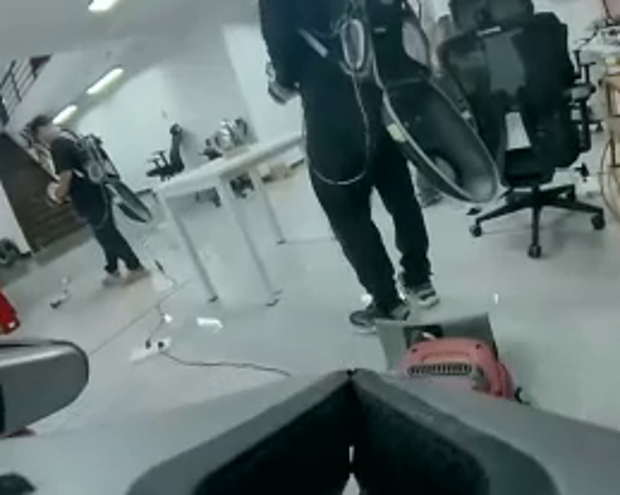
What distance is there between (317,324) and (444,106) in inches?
41.17

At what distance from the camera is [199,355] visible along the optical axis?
169.0 centimetres

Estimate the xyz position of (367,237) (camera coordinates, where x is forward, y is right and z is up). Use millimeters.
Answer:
(1272, 201, 31)

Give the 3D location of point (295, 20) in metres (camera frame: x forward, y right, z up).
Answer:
(0.965, -0.057, 0.676)

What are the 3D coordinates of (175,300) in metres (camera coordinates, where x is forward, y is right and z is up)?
(2.342, -0.870, -0.349)

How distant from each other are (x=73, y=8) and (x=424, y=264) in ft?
13.750

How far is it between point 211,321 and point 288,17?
1520mm

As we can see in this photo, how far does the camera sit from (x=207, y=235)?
349.4cm

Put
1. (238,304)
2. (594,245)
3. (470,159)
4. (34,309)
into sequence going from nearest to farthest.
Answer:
(470,159) < (594,245) < (238,304) < (34,309)

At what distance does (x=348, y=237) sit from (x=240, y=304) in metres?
0.956

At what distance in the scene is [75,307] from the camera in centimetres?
291.1

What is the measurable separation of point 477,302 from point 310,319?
735 mm

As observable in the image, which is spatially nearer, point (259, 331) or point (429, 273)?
point (429, 273)

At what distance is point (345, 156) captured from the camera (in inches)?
44.45

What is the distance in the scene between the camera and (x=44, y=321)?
2.841 m

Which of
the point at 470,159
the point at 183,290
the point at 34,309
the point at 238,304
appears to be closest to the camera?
the point at 470,159

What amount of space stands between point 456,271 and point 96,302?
2709mm

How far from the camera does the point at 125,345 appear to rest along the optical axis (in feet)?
6.592

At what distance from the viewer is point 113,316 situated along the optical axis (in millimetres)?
2442

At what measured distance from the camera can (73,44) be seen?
379.0cm

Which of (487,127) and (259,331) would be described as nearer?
(487,127)

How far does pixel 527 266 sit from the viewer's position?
1379 mm

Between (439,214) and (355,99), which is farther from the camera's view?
(439,214)
